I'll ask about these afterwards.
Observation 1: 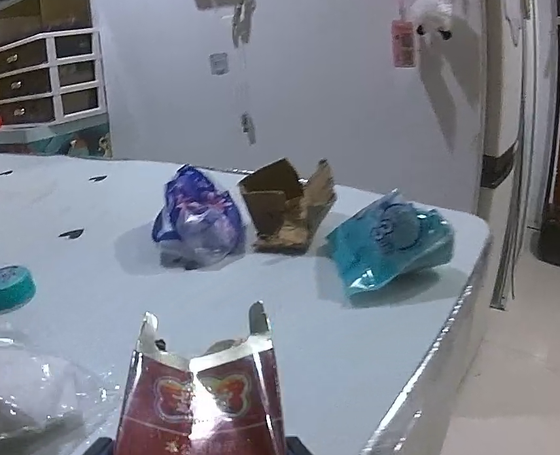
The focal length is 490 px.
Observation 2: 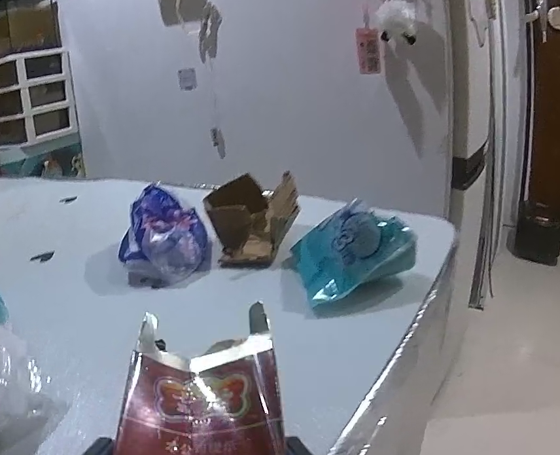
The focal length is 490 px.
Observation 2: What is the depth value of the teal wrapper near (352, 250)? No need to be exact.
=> 34 cm
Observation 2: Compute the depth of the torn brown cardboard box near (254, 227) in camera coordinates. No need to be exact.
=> 42 cm
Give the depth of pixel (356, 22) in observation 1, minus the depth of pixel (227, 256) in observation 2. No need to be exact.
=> 58 cm
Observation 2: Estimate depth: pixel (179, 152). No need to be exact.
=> 132 cm
